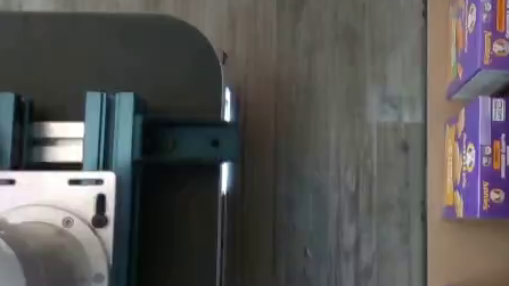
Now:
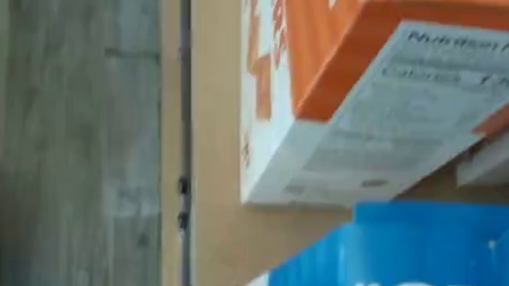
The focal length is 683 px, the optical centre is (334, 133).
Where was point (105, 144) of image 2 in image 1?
[368, 50]
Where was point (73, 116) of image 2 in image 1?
[338, 21]
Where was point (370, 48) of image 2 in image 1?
out of view
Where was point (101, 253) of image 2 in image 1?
[366, 157]
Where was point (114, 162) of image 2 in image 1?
[377, 68]
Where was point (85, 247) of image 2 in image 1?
[352, 150]
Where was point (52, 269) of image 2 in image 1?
[323, 169]
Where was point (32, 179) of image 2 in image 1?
[303, 82]
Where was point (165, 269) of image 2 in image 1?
[432, 179]
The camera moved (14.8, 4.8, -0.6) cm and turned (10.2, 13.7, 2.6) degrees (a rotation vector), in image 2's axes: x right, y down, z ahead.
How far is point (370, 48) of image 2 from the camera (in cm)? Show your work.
In image 1: out of view, so can't triangulate
Depth ≈ 17.1 cm
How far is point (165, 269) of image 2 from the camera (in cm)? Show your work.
In image 1: (432, 179)
Lens distortion: small
Corrected for the turn = (432, 179) rotated by (-10.2, -13.7, -2.6) degrees = (273, 303)
Shift in x = 273 - 165 = 108 px
Pixels from centre = 273 - 334 = -61 px
Depth = (focal length × move right - pixels from centre × move ahead) / shift = (683 × 14.8 - (-61) × (-0.6)) / 108 = (10108.4 - 36.6) / 108 = 10071.8 / 108 = 93.3 cm
